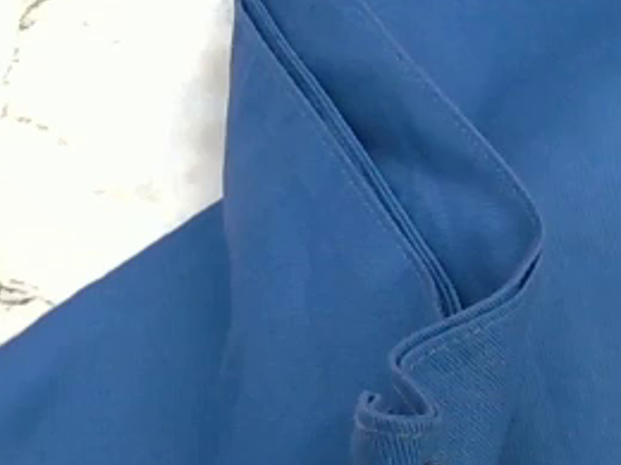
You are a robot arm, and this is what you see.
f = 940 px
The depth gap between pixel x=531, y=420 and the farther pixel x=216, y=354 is 0.05m.
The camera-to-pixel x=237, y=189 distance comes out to 0.27m.
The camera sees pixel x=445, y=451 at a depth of 0.14m.
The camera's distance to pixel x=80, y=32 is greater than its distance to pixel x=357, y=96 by 0.07m.
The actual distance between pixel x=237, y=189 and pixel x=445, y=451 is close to 0.14m.
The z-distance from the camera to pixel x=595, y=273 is 0.25m.
